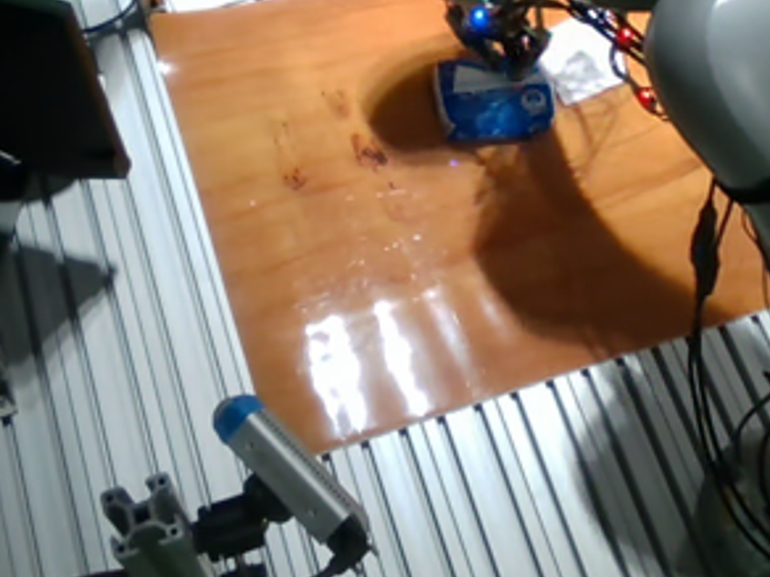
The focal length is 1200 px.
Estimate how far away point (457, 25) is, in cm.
146.1
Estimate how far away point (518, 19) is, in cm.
138.8
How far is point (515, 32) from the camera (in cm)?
141.5
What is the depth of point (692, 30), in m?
0.89
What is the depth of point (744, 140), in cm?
90.4
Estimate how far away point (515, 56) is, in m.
1.45
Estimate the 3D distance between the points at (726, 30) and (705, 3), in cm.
2.7
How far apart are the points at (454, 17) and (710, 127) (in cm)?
60.0
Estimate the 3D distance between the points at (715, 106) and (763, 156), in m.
0.06
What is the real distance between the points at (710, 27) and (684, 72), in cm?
3.9
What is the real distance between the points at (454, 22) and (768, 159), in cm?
62.8
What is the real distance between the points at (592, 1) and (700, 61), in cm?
19.7
